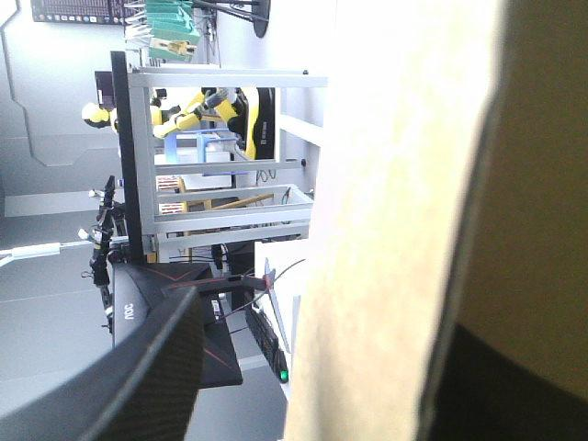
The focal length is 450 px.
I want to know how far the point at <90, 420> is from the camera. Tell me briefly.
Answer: Around 0.2ft.
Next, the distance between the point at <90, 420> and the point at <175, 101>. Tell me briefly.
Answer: approx 13.5ft
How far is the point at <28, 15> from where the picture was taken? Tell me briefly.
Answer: Looks like 16.5ft.
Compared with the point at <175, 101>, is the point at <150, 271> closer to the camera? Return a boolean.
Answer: True
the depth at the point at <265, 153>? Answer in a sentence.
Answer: I'd say 11.6ft.
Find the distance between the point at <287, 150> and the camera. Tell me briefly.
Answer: Depth: 11.0ft.
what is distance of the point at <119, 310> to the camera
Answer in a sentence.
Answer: I'd say 6.2ft.
